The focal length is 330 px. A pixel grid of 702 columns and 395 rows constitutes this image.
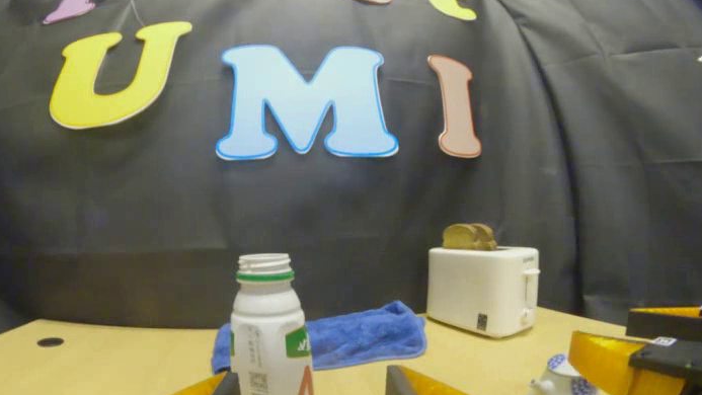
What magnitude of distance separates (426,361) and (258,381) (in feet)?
1.067

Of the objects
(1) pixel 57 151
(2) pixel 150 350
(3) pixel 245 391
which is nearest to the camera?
(3) pixel 245 391

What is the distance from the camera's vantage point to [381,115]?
703 mm

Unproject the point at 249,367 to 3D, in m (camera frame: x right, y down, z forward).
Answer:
(-0.063, 0.124, 0.174)

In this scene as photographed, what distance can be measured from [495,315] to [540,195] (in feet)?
1.643

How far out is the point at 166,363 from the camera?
36.8cm

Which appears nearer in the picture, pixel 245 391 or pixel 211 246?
pixel 245 391

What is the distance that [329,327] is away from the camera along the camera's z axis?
486mm

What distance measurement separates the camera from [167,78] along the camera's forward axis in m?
0.592

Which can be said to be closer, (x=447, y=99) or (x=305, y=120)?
(x=305, y=120)

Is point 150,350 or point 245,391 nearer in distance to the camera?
point 245,391

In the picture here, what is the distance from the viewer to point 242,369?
0.176 m

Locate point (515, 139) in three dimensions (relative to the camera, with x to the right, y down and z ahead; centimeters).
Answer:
(46.7, -19.6, 82.3)

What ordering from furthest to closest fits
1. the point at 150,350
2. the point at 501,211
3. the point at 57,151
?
the point at 501,211 > the point at 57,151 > the point at 150,350

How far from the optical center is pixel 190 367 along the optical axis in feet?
1.205

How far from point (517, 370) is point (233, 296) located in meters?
0.522

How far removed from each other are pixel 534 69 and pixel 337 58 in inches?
26.28

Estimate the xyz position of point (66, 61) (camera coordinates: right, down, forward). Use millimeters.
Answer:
(-697, -443, 517)

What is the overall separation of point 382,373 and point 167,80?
0.756 metres

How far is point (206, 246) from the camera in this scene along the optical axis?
56.9 cm

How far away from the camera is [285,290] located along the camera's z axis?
200mm

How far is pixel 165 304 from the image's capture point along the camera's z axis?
53.1cm

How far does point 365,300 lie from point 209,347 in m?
0.333
